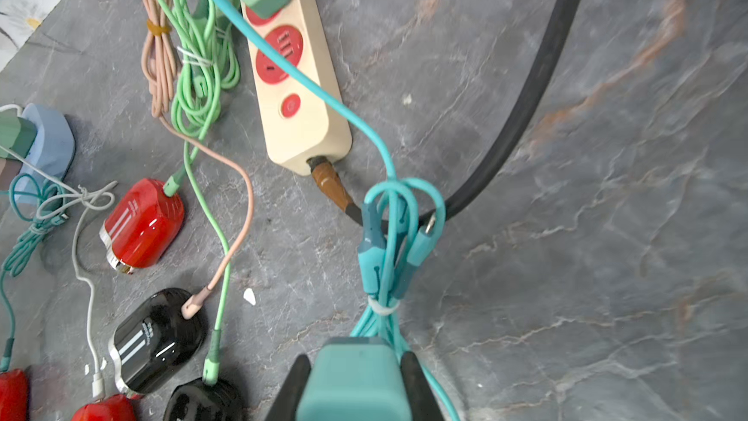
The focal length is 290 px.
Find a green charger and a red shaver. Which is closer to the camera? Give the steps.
Green charger: pixel (9, 128), depth ≈ 31.3 cm
Red shaver: pixel (140, 228), depth ≈ 22.7 cm
Comparison: 22.7 < 31.3
Answer: red shaver
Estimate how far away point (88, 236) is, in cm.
31.5
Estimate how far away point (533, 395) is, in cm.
12.9
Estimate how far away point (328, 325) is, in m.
0.177
